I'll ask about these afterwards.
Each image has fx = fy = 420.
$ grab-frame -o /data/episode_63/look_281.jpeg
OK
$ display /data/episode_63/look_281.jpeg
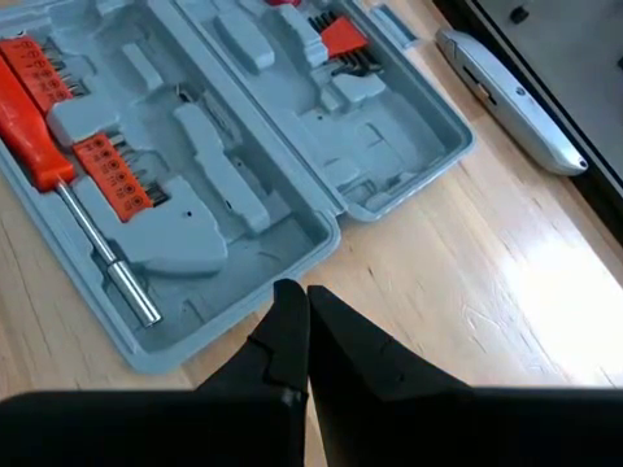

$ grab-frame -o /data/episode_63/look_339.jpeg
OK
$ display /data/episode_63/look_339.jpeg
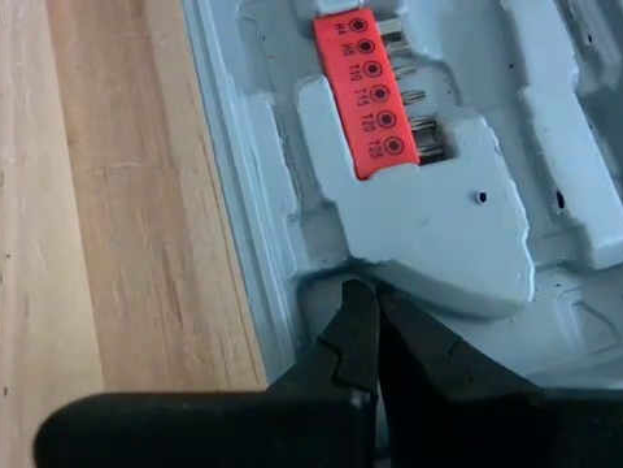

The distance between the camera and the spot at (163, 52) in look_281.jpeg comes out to 0.246 metres.
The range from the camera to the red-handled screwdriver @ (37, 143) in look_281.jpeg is 0.192 metres.
